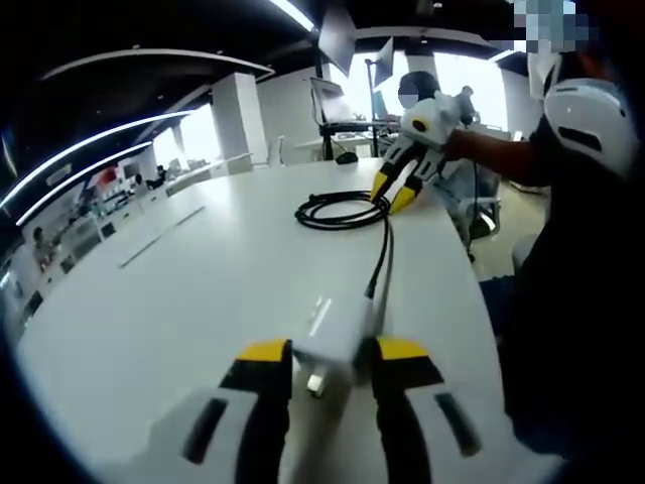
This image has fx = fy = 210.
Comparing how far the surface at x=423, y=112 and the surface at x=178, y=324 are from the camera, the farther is the surface at x=423, y=112.
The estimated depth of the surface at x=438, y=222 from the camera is 26.3 cm.
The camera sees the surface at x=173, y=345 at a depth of 13.7 cm.
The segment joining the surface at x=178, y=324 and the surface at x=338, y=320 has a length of 16.6 cm.
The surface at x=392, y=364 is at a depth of 8.0 cm.
